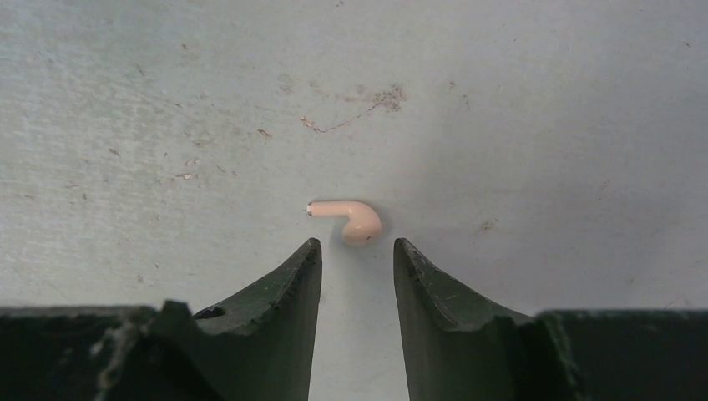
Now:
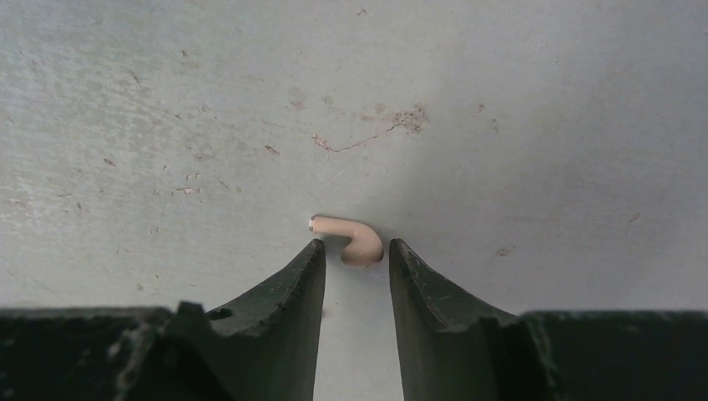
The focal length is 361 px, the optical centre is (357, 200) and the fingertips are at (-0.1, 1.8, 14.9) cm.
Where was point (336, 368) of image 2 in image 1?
[334, 358]
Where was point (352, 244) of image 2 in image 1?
[346, 222]
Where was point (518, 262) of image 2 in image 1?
[502, 236]
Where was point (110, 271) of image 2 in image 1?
[111, 263]
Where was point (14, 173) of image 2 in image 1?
[26, 166]
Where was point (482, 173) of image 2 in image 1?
[458, 147]
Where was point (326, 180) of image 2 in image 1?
[315, 160]
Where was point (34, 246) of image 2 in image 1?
[40, 239]
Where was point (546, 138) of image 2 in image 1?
[513, 110]
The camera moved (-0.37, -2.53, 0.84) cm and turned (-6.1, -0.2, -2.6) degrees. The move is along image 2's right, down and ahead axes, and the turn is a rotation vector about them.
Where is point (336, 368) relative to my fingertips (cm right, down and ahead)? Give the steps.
In image 1: (334, 358)
Lens distortion: small
With the camera's turn undone = (334, 358) rotated by (6.1, 0.2, 2.6) degrees = (330, 313)
Shift in y = 313 − 368 = -55 px
Pixels from centre = 313 − 200 = 113 px
Depth = (focal length × move down − pixels from centre × move ahead) / shift = (361 × (-2.53) − 113 × 0.84) / (-55) = (-913.33 − 94.92) / (-55) = -1008.25 / (-55) = 18.3 cm
Right of the camera = (x − centre x) × depth / focal length = (336 − 357) × 18.3 / 361 = -1.1 cm
Down from the camera = (y − centre y) × depth / focal length = (368 − 200) × 18.3 / 361 = 8.5 cm
Offset = (right, down, depth) − fingertips = (-1.1, 8.5, 18.3) − (-0.1, 1.8, 14.9) = (-1.0, 6.7, 3.4) cm
If I closed now, would that point be between the fingertips? no
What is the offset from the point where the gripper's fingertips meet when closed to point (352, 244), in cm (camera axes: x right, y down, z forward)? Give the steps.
In image 1: (346, 222)
Lens distortion: small
With the camera's turn undone = (346, 222) rotated by (6.1, 0.2, 2.6) degrees = (347, 183)
Shift in y = 183 − 244 = -61 px
Pixels from centre = 183 − 200 = -17 px
Depth = (focal length × move down − pixels from centre × move ahead) / shift = (361 × (-2.53) − (-17) × 0.84) / (-61) = (-913.33 − (-14.28)) / (-61) = -899.05 / (-61) = 14.7 cm
Right of the camera = (x − centre x) × depth / focal length = (352 − 357) × 14.7 / 361 = -0.2 cm
Down from the camera = (y − centre y) × depth / focal length = (244 − 200) × 14.7 / 361 = 1.8 cm
Offset = (right, down, depth) − fingertips = (-0.2, 1.8, 14.7) − (-0.1, 1.8, 14.9) = (-0.1, 0.0, -0.2) cm
If I closed now, would that point be between the fingertips? yes
